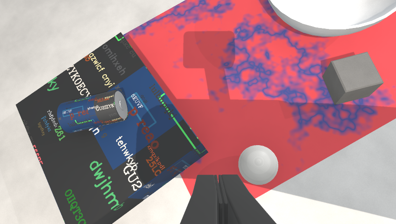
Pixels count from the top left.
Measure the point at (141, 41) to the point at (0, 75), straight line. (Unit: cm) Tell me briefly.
They're about 22.7 cm apart.
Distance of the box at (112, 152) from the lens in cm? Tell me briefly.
Close to 27.1 cm.
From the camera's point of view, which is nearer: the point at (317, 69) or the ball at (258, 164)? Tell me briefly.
the ball at (258, 164)
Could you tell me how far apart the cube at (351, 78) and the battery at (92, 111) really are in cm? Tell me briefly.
~26.0 cm
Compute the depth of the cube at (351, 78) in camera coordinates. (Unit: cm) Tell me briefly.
The depth is 26.2 cm.
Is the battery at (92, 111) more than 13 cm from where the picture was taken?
yes
